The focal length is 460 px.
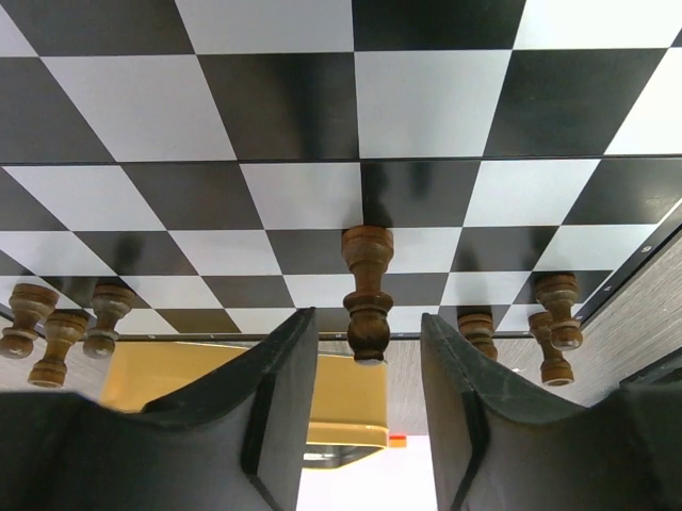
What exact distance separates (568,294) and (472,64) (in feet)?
0.368

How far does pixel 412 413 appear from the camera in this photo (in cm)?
49.5

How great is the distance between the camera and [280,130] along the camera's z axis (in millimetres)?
112

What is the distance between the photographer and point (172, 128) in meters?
0.112

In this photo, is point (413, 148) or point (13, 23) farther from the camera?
point (413, 148)

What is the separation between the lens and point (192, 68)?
97 mm

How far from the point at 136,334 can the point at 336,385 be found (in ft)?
0.414

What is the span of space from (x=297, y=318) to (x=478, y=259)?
7.4 centimetres

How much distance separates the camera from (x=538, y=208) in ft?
0.445

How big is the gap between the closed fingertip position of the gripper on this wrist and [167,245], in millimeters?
71

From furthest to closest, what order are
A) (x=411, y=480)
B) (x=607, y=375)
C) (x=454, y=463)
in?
(x=411, y=480) → (x=607, y=375) → (x=454, y=463)

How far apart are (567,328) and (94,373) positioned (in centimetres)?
35.1

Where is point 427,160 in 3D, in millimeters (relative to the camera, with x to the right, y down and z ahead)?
(23, -25, 118)

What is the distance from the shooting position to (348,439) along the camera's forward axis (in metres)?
0.288

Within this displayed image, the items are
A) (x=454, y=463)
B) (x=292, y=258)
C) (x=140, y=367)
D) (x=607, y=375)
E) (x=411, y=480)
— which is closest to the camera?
(x=454, y=463)

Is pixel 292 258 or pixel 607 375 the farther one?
pixel 607 375

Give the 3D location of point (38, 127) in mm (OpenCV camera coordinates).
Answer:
(-72, -31, 114)

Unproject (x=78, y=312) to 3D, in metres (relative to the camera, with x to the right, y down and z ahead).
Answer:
(-0.119, 0.026, 0.217)

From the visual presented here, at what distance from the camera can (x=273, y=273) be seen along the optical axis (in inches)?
6.95

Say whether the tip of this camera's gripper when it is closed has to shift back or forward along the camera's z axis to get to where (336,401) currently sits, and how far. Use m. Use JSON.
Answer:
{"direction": "forward", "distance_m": 0.148}

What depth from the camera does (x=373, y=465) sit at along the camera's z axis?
68.2 centimetres

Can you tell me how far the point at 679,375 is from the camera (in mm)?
344

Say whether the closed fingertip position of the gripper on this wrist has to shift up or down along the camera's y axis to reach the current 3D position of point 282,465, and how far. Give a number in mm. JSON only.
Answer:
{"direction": "down", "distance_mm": 22}

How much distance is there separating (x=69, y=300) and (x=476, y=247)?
0.565 ft

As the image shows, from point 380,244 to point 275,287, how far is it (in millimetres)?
61

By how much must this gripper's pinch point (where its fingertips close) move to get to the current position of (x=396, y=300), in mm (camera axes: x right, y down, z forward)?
(16, 1, 47)

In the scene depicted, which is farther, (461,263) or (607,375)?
(607,375)
